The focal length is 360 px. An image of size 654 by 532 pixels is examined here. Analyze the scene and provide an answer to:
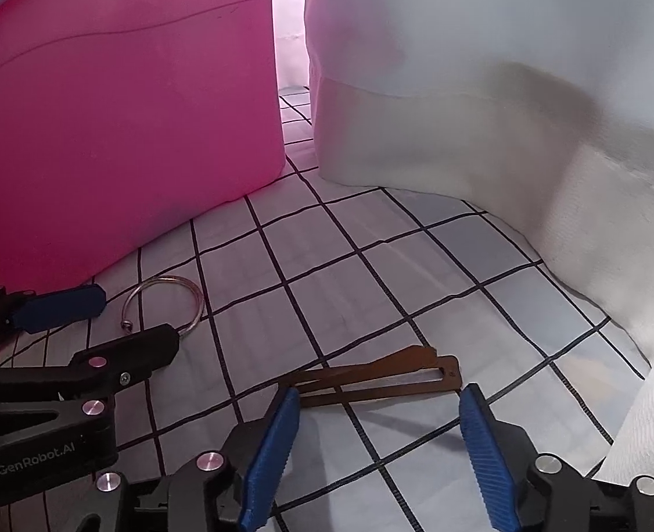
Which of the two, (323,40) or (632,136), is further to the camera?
(323,40)

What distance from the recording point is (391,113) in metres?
0.176

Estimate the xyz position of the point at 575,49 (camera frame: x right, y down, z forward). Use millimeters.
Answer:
(98, -97, 103)

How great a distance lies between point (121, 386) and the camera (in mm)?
111

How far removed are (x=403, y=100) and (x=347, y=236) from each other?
0.256ft

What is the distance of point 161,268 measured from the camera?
0.194m

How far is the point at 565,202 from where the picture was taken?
0.137m

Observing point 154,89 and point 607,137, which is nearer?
point 607,137

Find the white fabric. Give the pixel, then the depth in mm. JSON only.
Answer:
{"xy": [579, 117], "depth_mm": 116}

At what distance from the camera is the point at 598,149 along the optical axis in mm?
112

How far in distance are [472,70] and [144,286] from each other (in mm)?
208

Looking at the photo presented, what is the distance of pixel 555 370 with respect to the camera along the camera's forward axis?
11.6 centimetres

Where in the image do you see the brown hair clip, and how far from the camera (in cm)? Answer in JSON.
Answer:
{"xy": [376, 375], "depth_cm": 12.8}

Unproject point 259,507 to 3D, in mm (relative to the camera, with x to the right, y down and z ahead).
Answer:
(-17, 54, 67)

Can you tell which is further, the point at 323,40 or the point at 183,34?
the point at 323,40

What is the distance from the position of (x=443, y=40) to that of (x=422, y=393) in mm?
157

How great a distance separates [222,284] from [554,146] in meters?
0.174

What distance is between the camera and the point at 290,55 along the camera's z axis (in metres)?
0.367

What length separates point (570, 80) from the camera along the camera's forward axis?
0.371ft
